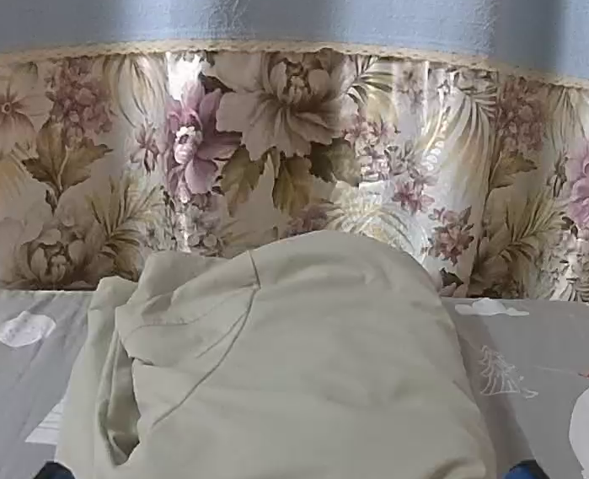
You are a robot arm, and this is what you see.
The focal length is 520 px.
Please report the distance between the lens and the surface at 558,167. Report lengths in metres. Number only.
0.566
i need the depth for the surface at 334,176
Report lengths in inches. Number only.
23.8
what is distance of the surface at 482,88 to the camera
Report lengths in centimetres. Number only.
48.3
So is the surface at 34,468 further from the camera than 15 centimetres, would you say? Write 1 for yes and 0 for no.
1
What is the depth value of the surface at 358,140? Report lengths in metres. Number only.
0.576
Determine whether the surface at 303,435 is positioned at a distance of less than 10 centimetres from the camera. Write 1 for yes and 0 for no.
0
